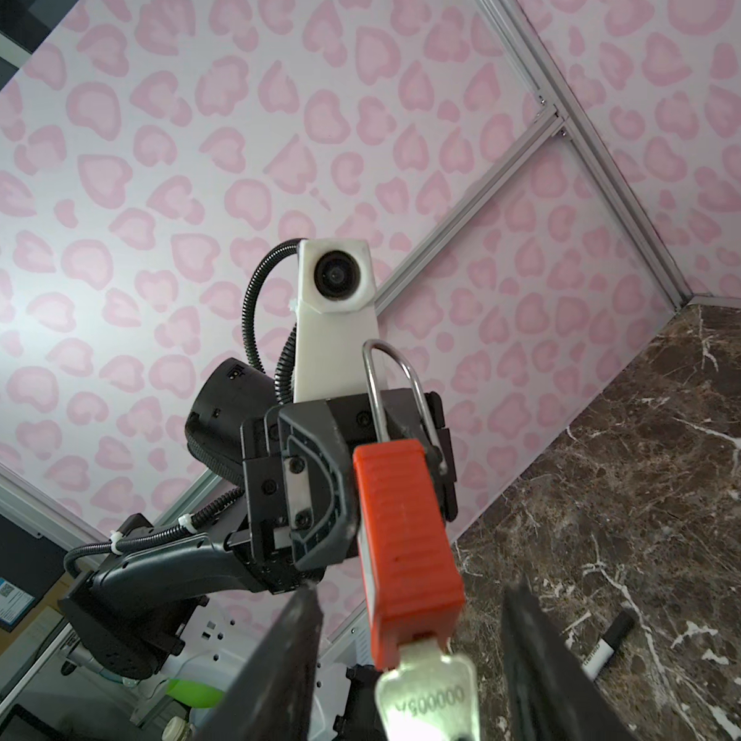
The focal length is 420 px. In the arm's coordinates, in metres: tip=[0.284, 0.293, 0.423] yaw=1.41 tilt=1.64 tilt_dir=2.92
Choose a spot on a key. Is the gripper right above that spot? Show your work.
Key: at (427, 703)
Where the gripper would land: (402, 609)
Error right in the image ≈ -0.009 m (measured parallel to the ground, though from here the point appears right of the landing spot)
Error up in the image ≈ -0.007 m
Image right, in the arm's axes = (cos(yaw), sin(yaw)) = (cos(1.41), sin(1.41)) = (0.160, 0.987)
Image up, in the arm's axes = (-sin(yaw), cos(yaw)) = (-0.987, 0.160)
Move = error right × image right + error up × image up = -0.009 × (0.160, 0.987) + (-0.007) × (-0.987, 0.160) = (0.005, -0.010) m
Goal = tip + move = (0.284, 0.293) + (0.005, -0.010) = (0.289, 0.283) m
Distance to move = √(0.005² + (-0.010)²) = 0.011 m
Lined up (within 0.02 m)? 0.011 < 0.02, so yes
